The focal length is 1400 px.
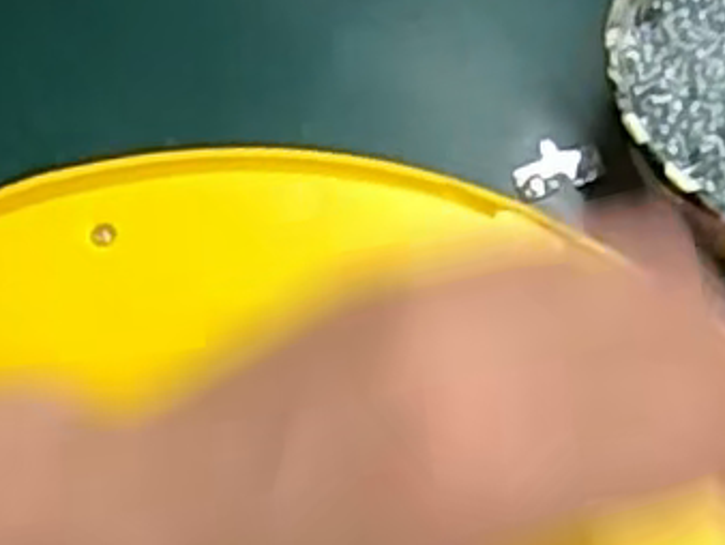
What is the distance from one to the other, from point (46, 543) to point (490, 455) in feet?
0.251

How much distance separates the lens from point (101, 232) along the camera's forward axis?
1.179 feet

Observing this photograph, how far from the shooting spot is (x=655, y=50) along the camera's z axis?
0.406 m

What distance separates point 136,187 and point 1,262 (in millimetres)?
38

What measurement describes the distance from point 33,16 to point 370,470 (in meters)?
0.461

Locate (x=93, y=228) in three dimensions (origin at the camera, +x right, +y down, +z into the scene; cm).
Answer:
(-6.8, -1.1, 35.8)

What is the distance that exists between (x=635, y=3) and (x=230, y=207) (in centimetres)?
13.5

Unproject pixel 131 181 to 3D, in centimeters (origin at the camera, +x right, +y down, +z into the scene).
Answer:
(-6.0, -2.4, 36.5)

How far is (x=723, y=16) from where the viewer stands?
41.2 cm

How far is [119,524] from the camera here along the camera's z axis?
233 millimetres

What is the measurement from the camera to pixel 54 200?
0.361 m

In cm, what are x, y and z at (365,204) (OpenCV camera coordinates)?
(0.1, -1.8, 36.5)

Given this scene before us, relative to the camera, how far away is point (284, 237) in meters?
0.363

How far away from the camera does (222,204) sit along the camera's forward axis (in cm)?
36.2

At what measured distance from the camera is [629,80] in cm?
40.6

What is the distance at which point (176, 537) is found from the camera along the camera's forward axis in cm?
22.9
